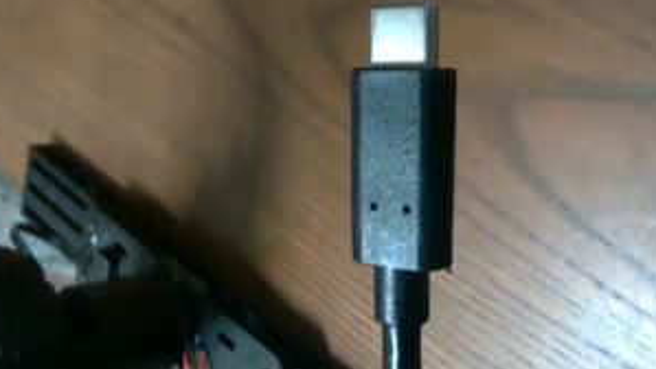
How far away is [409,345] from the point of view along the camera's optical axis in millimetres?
92

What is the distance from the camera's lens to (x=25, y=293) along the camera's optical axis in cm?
35.3

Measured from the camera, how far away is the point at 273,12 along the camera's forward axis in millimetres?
400

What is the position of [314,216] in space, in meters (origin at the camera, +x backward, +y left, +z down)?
(-0.390, 0.006, 0.018)

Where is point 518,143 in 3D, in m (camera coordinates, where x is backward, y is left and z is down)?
(-0.304, -0.083, -0.017)

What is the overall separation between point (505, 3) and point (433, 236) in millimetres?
239

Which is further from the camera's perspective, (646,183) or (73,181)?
(73,181)

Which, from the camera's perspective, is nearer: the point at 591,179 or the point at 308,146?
the point at 591,179

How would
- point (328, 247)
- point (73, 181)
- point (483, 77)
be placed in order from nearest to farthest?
point (483, 77) → point (328, 247) → point (73, 181)

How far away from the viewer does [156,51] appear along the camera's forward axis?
476mm

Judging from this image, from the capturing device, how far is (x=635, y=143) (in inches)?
10.61

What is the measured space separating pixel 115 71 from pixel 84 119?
57 millimetres

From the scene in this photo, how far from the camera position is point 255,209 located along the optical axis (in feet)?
1.385

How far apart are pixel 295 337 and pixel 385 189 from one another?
1.069 feet

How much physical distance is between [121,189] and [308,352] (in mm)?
204

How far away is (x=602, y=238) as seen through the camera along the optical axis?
281 mm

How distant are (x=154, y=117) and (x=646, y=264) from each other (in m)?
0.329

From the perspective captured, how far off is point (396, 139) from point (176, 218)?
402 millimetres

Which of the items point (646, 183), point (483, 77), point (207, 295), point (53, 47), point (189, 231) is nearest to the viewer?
point (646, 183)

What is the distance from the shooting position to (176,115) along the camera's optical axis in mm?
467

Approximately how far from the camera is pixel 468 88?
31.9 centimetres

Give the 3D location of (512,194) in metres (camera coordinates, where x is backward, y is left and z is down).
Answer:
(-0.307, -0.081, 0.004)

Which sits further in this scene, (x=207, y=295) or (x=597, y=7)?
(x=207, y=295)
